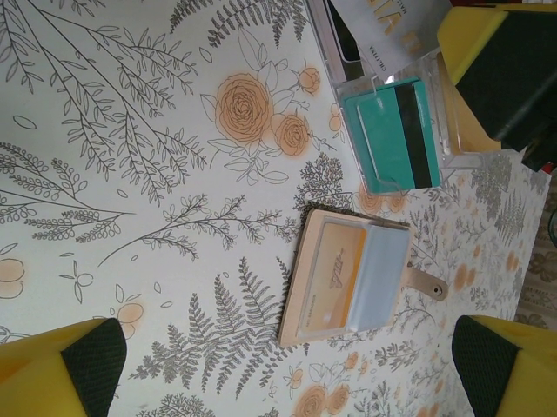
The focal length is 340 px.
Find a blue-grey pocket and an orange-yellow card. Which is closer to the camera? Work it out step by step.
Blue-grey pocket: pixel (382, 277), depth ≈ 31.2 cm
Orange-yellow card: pixel (331, 277), depth ≈ 26.5 cm
Compare the depths: 26.5 < 31.2
Closer: orange-yellow card
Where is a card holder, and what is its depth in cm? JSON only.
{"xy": [299, 286], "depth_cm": 24.7}
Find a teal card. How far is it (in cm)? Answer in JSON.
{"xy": [392, 139], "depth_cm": 24.9}
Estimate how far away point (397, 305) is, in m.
0.360
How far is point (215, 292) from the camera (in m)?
0.208
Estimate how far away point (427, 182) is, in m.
0.263
